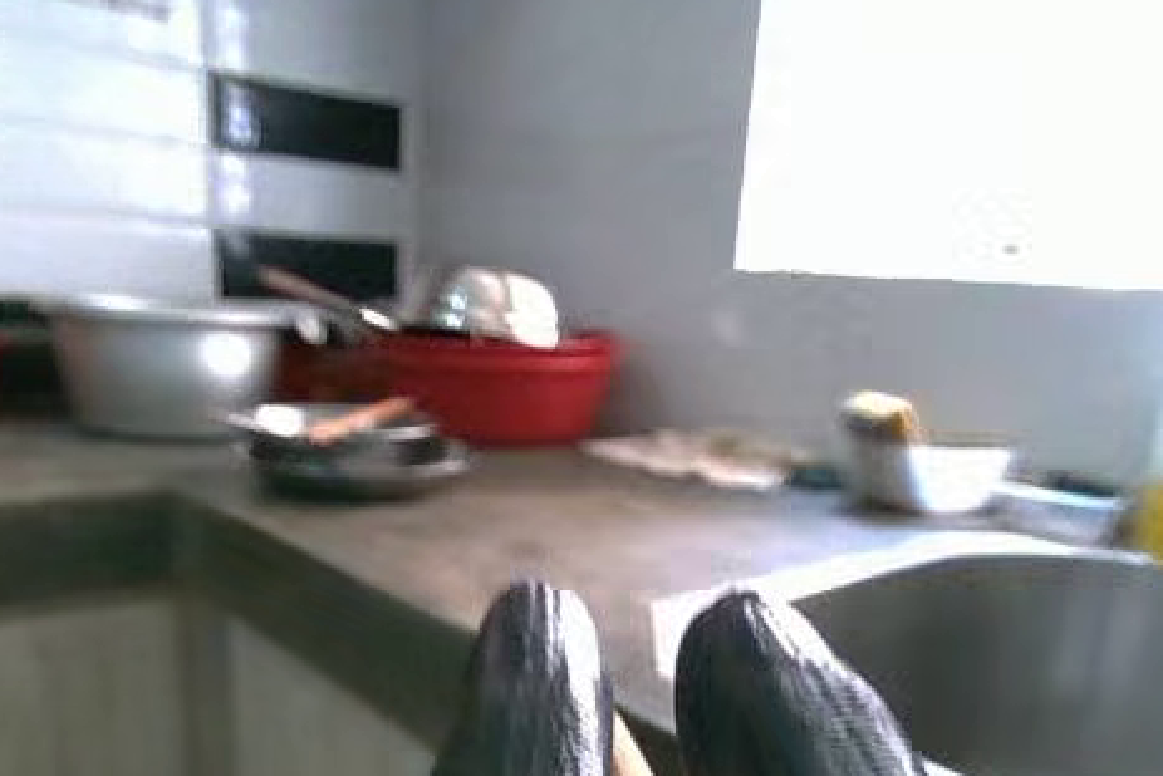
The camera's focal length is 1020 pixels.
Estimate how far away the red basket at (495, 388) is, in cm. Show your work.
Physical size: about 21.5 cm
Edges: (393, 390), (606, 387)
Size in the image = sqrt((606 - 393)^2 + (390 - 387)^2) = 213 px
Distance from the camera = focal length * physical size / size in the image = 1020 * 21.5 / 213 = 103.0 cm
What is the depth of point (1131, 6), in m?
0.811
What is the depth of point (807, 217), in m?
1.049
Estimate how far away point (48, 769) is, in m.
0.766
